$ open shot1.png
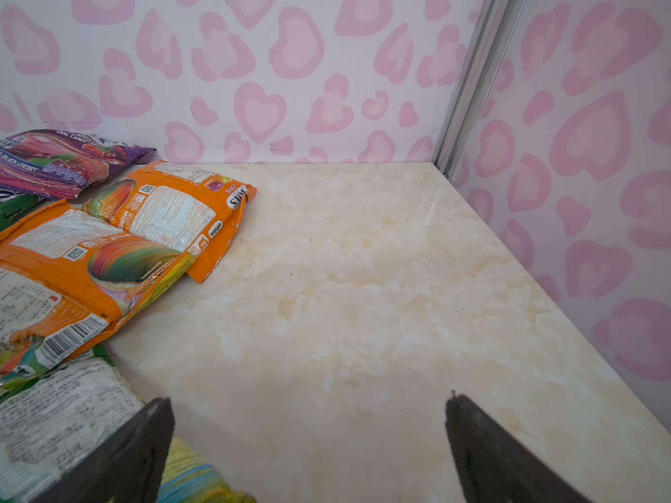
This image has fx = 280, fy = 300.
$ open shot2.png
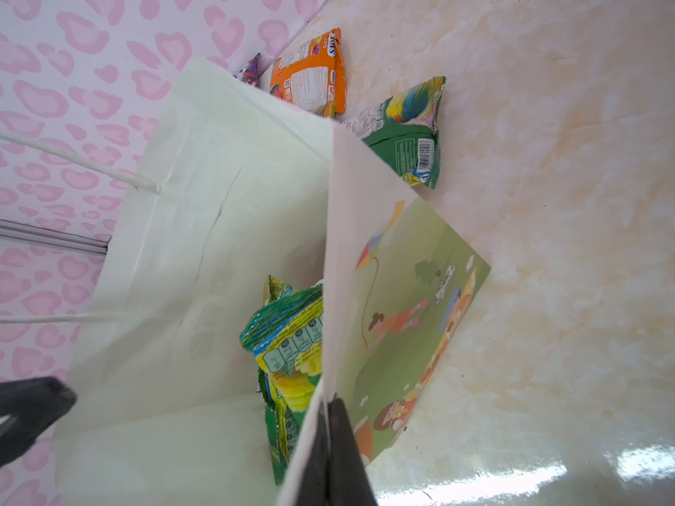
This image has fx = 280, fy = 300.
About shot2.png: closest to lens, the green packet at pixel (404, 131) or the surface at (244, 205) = The surface at (244, 205)
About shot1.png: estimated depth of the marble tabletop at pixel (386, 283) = 266 mm
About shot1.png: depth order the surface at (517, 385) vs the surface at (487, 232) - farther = The surface at (487, 232)
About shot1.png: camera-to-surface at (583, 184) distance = 309 mm
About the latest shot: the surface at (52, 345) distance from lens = 681 mm
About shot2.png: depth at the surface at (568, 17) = 300 mm
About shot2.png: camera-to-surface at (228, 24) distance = 501 mm
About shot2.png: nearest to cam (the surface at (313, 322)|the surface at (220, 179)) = The surface at (313, 322)
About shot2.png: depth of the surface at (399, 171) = 323 mm
